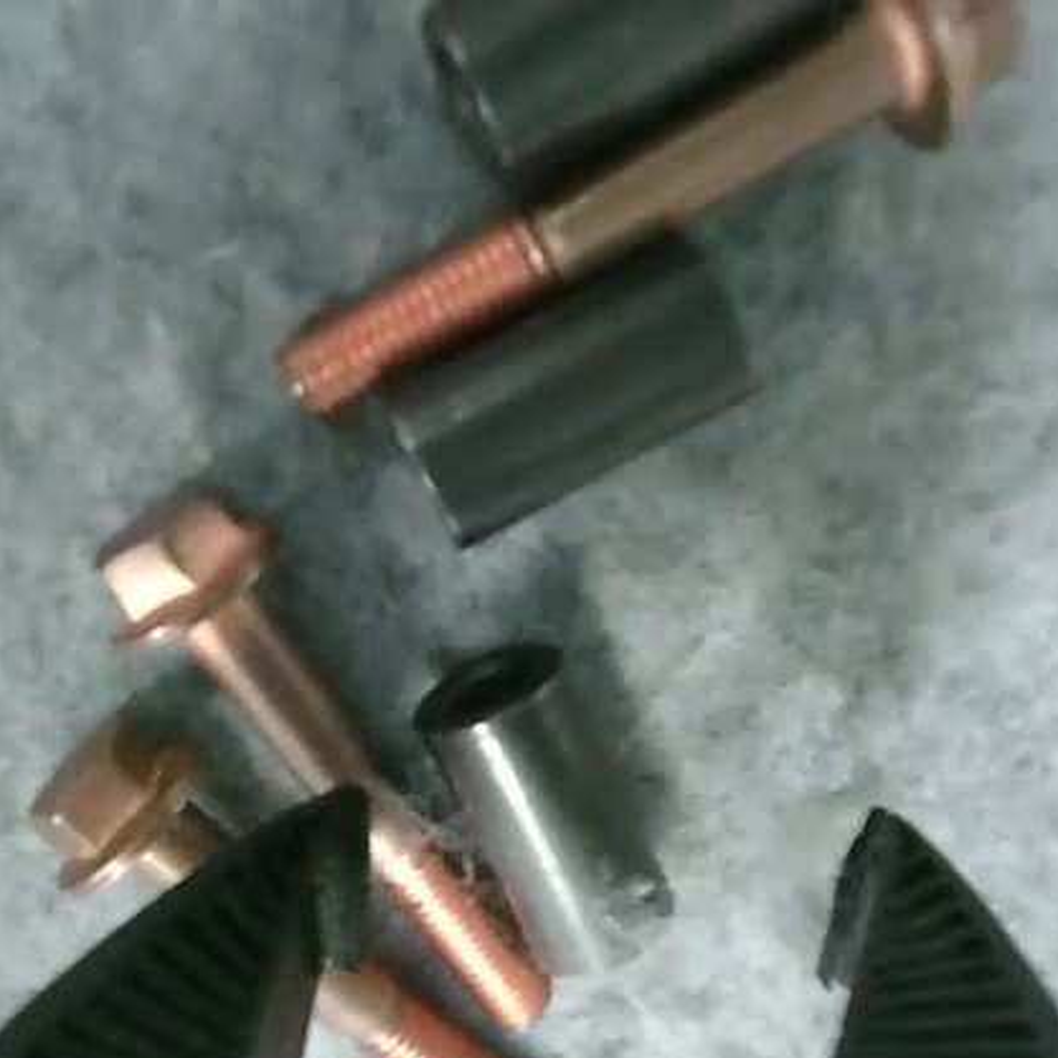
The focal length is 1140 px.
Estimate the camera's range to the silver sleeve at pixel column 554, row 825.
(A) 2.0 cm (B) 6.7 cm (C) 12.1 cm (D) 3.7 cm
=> C
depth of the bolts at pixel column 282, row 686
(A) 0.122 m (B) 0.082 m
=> A
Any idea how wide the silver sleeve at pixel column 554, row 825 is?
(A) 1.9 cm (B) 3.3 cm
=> A
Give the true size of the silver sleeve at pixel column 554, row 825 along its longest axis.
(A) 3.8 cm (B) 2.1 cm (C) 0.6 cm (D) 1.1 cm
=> A
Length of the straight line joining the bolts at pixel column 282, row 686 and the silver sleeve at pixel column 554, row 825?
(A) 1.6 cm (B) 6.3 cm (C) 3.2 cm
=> C
